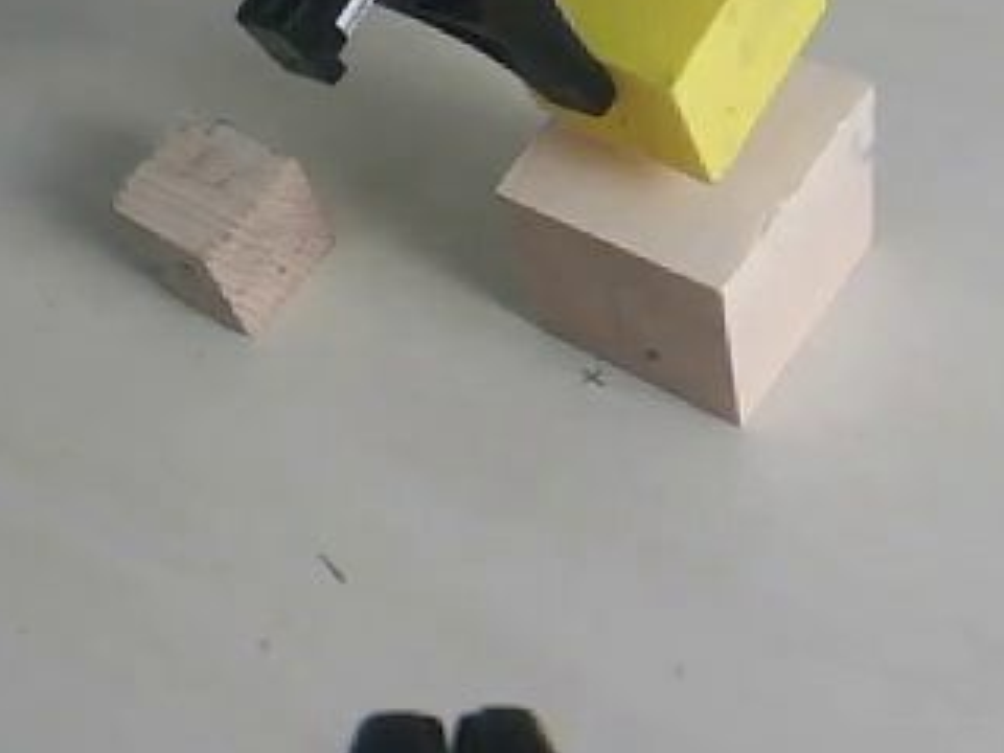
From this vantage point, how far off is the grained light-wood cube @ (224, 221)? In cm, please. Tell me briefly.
Close to 51.8 centimetres.

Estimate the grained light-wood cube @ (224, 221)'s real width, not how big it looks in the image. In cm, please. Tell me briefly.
Maybe 6.7 centimetres.

